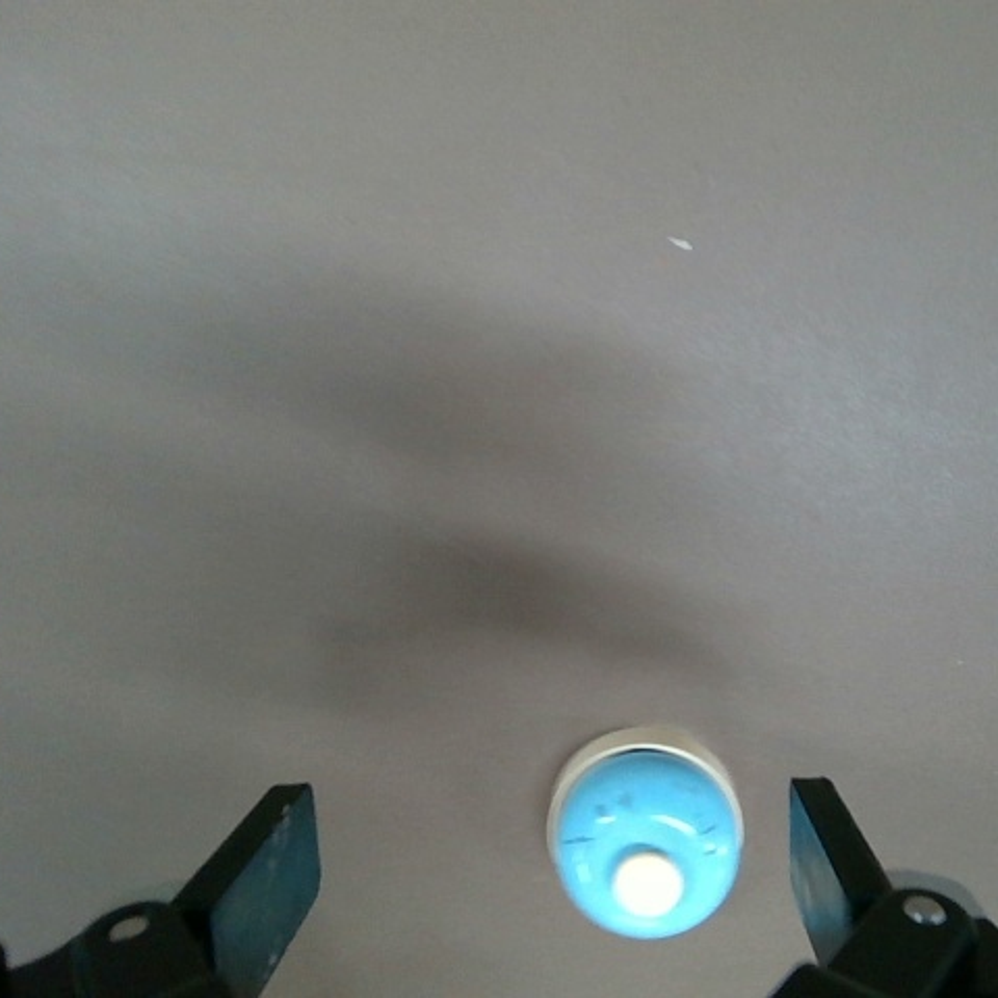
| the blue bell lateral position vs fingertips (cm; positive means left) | -2.3 |
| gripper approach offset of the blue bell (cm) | 6.7 |
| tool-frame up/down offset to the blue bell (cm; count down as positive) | 5.3 |
